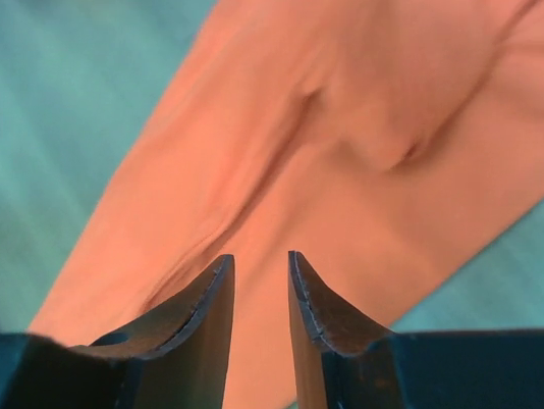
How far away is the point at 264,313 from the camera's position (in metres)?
0.26

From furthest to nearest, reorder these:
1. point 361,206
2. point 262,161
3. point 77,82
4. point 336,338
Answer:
point 77,82, point 262,161, point 361,206, point 336,338

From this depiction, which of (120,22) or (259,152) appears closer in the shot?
(259,152)

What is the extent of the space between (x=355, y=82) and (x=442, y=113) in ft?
0.16

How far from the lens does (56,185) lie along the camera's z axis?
371 millimetres

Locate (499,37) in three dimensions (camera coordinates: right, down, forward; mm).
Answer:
(105, -77, 184)

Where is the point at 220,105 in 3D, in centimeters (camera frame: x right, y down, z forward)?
(-3.4, -6.5, 26.4)

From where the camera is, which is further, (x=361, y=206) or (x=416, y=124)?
(x=361, y=206)

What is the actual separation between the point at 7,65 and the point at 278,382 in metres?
0.39

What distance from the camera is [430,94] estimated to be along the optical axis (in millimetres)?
200

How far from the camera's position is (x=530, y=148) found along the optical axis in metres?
0.18

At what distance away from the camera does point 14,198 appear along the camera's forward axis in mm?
412

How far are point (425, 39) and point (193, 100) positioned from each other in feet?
0.49

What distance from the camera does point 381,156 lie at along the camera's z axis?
0.21 meters

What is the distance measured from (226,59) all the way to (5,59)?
279 millimetres

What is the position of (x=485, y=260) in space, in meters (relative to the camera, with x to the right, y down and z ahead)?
(0.104, 0.027, 0.193)

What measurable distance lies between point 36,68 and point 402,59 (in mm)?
338

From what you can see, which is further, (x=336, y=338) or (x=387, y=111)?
(x=387, y=111)

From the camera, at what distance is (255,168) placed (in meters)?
0.26

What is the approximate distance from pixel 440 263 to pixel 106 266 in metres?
0.27

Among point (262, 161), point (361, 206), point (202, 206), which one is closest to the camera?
point (361, 206)

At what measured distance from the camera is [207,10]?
0.879 ft

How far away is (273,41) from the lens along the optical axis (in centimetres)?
24.4
